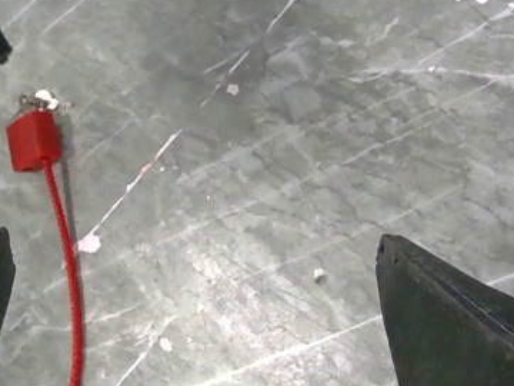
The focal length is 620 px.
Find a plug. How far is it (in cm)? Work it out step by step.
Pixel: (33, 136)
Endpoints: (29, 108), (38, 170)
Size in pixels = sqrt((38 - 29)^2 + (170 - 108)^2) = 63 px
Actual size: about 4.0 cm
Depth = focal length * actual size / size in pixels = 620 * 4.0 / 63 = 39.4 cm
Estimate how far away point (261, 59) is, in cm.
33.6
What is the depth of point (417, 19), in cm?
29.5
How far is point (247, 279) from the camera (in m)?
0.315
